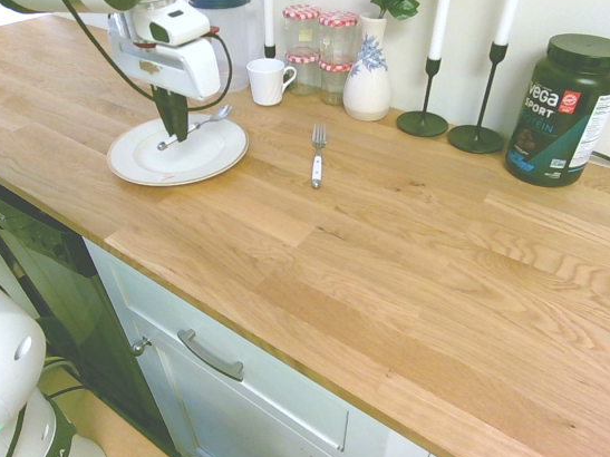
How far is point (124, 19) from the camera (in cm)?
56.1
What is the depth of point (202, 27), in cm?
56.9
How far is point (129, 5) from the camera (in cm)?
48.1
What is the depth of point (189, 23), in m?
0.557
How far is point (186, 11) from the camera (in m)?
0.575
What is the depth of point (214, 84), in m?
0.604
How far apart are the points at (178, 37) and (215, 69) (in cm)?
6.8
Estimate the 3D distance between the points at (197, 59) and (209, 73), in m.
0.025
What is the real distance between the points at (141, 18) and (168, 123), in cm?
17.9
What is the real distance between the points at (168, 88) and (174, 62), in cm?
5.8
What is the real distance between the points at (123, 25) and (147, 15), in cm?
4.2
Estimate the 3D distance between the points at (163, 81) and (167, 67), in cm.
3.1
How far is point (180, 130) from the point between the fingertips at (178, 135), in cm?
2.2
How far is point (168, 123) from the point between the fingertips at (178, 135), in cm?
2.9
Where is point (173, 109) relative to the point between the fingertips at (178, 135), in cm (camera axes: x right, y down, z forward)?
0.7, -3.1, -5.1
